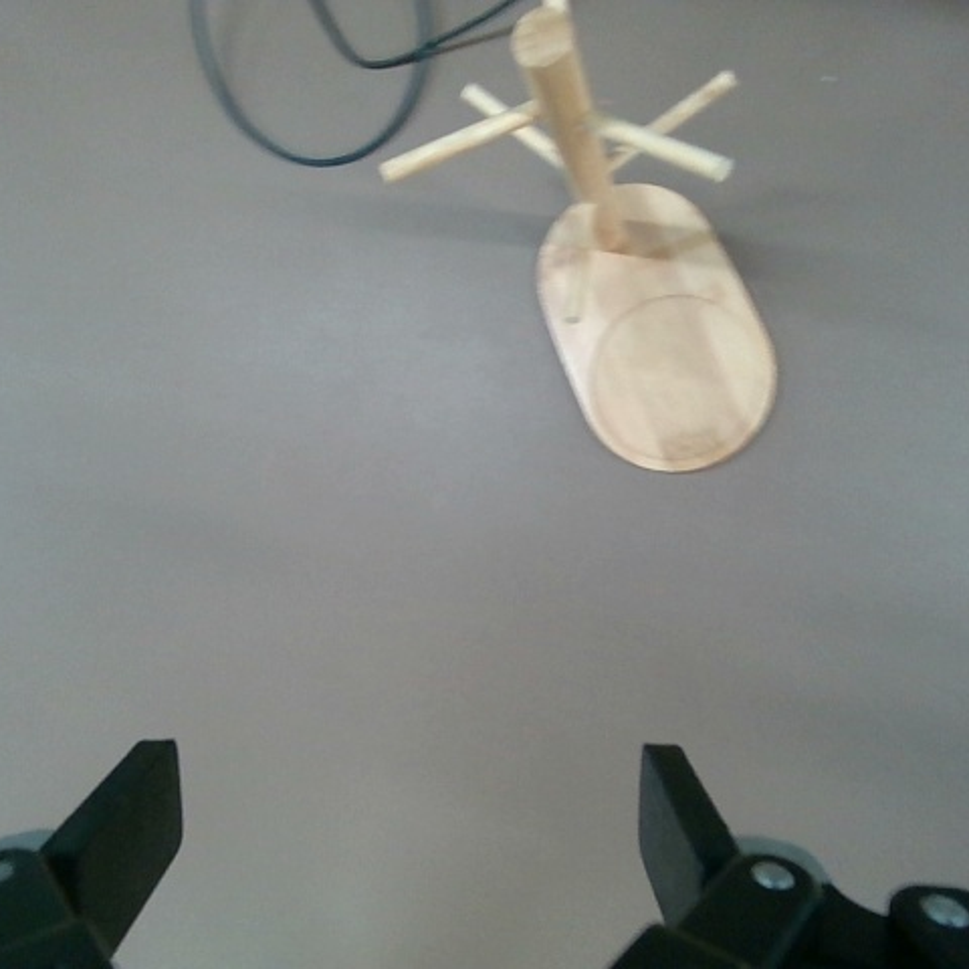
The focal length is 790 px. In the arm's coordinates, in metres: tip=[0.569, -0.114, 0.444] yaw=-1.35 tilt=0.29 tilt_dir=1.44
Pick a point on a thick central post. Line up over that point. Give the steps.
Thick central post: pixel (544, 49)
Where the gripper would land: (604, 578)
Gap right in the picture ≈ 0.009 m (measured parallel to the ground, though from here the point appears left of the landing spot)
Gap up in the picture ≈ 0.240 m
Picture right, in the arm's axes = (cos(yaw), sin(yaw)) = (cos(-1.35), sin(-1.35)) = (0.219, -0.976)
Picture up, in the arm's axes = (-sin(yaw), cos(yaw)) = (0.976, 0.219)
Move = gap right × picture right + gap up × picture up = 0.009 × (0.219, -0.976) + 0.240 × (0.976, 0.219) = (0.236, 0.044) m
Goal = tip + move = (0.569, -0.114) + (0.236, 0.044) = (0.805, -0.070) m
Distance to move = √(0.236² + 0.044²) = 0.240 m
Already lined up (within 0.02 m)? 0.240 ≥ 0.02, so no
